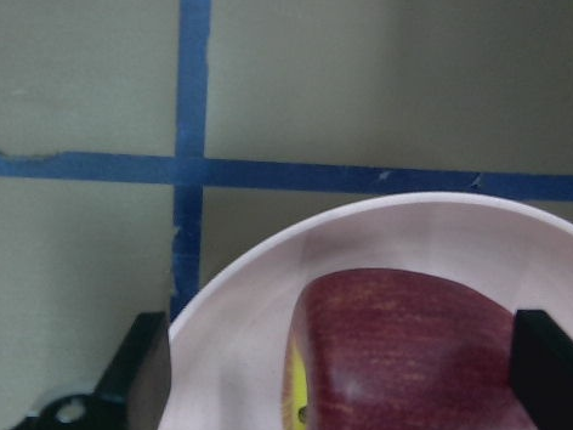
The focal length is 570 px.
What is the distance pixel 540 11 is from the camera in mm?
186

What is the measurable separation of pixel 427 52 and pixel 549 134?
0.05m

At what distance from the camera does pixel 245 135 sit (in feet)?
0.63

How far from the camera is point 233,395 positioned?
214 millimetres

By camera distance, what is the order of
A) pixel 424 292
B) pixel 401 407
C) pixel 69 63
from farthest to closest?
pixel 69 63 → pixel 424 292 → pixel 401 407

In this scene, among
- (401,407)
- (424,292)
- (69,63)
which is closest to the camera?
(401,407)

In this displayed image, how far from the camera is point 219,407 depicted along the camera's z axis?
21.4 centimetres

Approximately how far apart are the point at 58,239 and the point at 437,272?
135 mm

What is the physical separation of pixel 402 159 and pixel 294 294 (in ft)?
0.20

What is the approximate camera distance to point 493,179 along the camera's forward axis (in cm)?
20.2

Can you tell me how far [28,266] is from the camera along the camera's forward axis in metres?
0.20

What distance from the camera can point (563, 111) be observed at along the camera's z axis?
0.20 metres

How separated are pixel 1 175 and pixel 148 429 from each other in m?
0.11

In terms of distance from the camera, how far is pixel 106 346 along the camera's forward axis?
213 mm

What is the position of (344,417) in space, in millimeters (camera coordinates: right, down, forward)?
(14, 48, 136)

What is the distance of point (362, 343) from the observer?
0.469 feet

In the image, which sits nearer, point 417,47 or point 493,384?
point 493,384

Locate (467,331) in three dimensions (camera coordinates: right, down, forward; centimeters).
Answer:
(4.7, 3.0, 14.7)

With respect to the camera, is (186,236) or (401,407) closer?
(401,407)

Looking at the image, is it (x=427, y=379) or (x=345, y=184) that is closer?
(x=427, y=379)

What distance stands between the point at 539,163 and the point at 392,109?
5.8 centimetres

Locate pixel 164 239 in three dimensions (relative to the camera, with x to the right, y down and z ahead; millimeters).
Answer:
(-43, 9, 202)

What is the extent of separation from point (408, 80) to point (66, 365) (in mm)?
161
